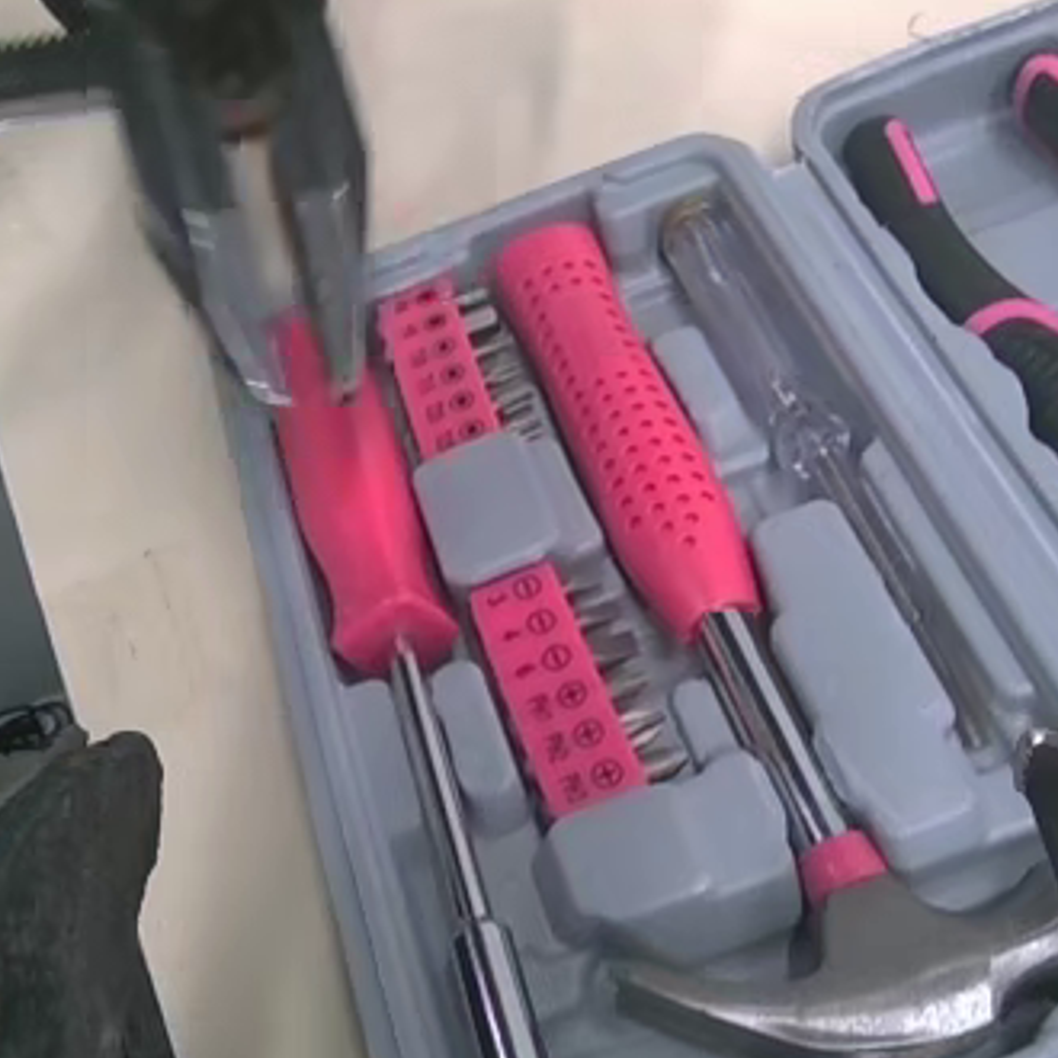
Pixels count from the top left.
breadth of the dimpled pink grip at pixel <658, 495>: 0.021 m
